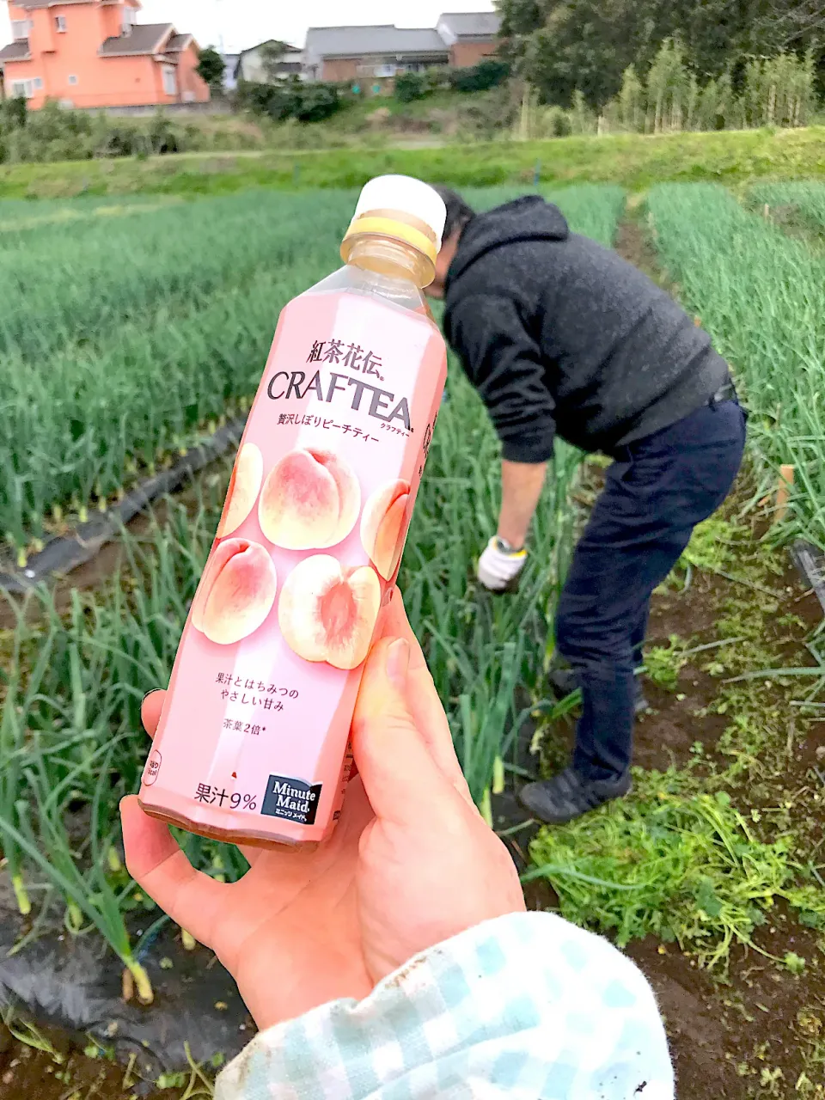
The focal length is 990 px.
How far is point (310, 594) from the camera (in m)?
0.302
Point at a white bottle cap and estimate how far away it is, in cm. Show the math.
Pixel: (405, 200)
Opposite edges: (364, 187), (446, 215)
Size in pixels = √((446 − 364)² + (215 − 187)²) = 87 px
True size ≈ 2.8 cm
Distance from the camera = focal length × true size / size in pixels = 990 × 2.8 / 87 = 31.9 cm
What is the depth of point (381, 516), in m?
0.308
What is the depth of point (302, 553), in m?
0.304
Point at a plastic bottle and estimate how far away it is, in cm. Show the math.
Pixel: (310, 539)
Opposite edges: (223, 836), (409, 181)
Size in pixels = √((409 − 223)² + (836 − 181)²) = 681 px
True size ≈ 21.1 cm
Distance from the camera = focal length × true size / size in pixels = 990 × 21.1 / 681 = 30.7 cm
